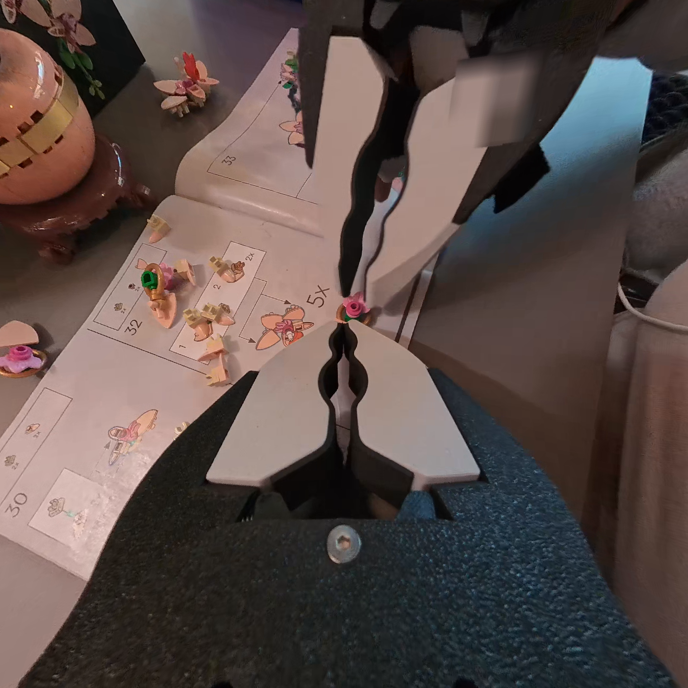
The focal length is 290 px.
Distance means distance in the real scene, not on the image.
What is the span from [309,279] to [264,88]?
17.4 centimetres

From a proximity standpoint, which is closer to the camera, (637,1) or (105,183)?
(637,1)

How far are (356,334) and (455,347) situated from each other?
2.63 inches

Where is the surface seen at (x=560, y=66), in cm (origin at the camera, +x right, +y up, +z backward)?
(5.6, 7.2, -7.5)

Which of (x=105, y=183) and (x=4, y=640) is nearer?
(x=4, y=640)

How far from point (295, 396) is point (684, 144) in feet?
0.923

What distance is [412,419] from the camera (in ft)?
0.255

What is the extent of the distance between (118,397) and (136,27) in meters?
0.330

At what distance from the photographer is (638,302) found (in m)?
0.173

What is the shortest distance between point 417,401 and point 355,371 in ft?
0.083

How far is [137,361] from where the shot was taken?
0.514ft

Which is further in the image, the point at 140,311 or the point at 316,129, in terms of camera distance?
the point at 140,311

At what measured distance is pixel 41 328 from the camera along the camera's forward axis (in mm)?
165

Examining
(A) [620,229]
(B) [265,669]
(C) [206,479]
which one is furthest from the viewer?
(A) [620,229]

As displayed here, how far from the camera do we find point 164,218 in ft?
0.602

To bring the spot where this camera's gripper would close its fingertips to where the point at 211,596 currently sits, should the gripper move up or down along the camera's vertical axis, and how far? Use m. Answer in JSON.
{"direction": "down", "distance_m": 0.047}

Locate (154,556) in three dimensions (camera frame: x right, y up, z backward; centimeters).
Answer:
(-3.4, -3.8, -5.2)

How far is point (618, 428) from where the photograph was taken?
14.0 cm

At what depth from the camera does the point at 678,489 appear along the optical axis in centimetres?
11.0

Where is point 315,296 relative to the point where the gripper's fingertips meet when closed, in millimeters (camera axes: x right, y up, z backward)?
(-16, 18, -21)

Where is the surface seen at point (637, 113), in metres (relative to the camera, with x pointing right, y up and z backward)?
(0.205, 0.162, -0.202)

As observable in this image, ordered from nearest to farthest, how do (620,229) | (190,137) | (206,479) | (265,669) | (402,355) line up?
(265,669) < (206,479) < (402,355) < (620,229) < (190,137)

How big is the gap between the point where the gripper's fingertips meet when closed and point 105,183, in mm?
163

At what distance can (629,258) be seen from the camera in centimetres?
21.1

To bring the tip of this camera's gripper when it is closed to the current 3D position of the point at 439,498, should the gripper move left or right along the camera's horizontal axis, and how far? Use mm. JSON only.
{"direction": "right", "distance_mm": 20}

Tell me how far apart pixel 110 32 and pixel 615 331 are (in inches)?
15.29

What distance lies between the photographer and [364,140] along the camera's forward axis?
105 millimetres
